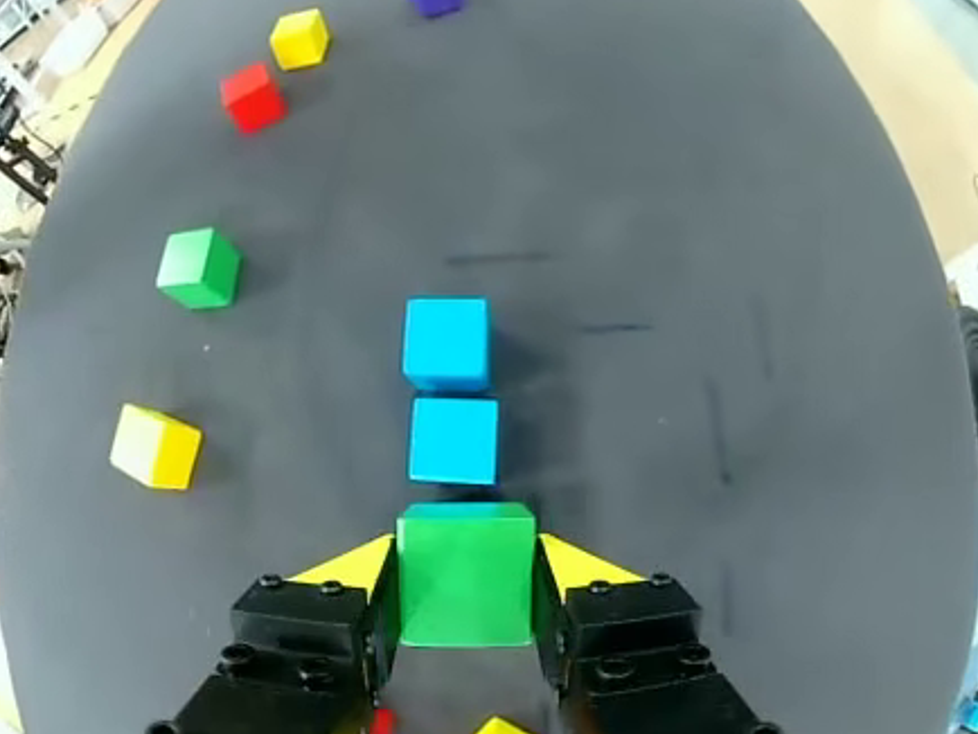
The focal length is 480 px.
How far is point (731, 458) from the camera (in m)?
0.19
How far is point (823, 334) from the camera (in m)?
0.20
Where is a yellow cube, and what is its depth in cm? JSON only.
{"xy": [156, 446], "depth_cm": 16.9}
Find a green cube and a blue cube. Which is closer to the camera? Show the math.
Green cube: at (201, 260), depth ≈ 19.1 cm
Blue cube: at (456, 431), depth ≈ 16.8 cm
Depths: 16.8 < 19.1
Answer: blue cube
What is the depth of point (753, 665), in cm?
16.2
